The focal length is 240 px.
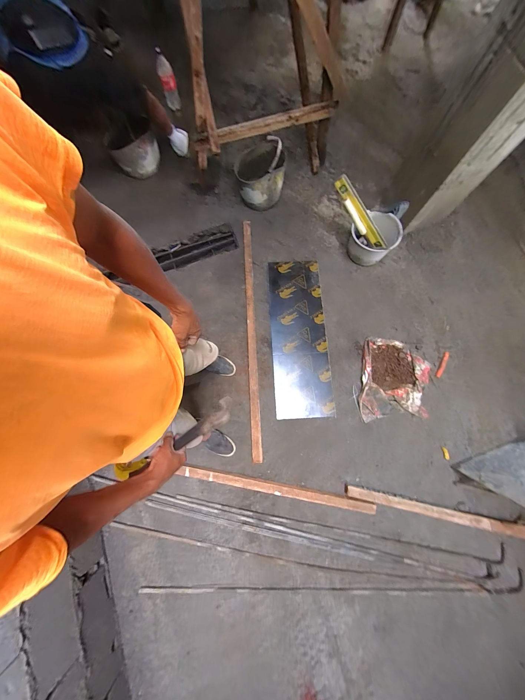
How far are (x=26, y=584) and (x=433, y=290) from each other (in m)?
1.898

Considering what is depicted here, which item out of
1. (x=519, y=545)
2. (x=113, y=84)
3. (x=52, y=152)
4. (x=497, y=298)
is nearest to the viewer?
(x=52, y=152)

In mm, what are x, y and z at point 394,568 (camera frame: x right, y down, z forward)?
(621, 1028, 1141)

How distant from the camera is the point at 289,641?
3.609 feet

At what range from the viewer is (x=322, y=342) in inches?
55.32

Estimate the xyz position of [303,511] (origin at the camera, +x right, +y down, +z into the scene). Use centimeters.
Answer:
(20.1, 79.4, 119.0)

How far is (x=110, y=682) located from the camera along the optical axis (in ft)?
3.273

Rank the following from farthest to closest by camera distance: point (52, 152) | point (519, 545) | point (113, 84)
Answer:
point (519, 545) → point (113, 84) → point (52, 152)

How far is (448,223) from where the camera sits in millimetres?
1547

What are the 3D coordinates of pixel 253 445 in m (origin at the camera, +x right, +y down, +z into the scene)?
(-0.049, 0.494, 1.248)

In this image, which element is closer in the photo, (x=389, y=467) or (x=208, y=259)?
(x=389, y=467)

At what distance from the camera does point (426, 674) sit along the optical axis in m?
1.025

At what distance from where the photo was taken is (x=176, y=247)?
1597 millimetres

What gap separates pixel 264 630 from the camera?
1118 mm

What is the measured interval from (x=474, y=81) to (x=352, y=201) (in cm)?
56.0

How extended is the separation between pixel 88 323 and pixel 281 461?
48.63 inches

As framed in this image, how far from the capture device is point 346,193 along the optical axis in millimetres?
1270

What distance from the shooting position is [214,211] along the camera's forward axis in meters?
1.615

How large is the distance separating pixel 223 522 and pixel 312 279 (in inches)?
55.95

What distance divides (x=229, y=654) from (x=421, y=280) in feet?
7.125

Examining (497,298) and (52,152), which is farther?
(497,298)

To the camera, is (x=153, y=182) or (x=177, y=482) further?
(x=153, y=182)

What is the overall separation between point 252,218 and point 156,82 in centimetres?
111.3
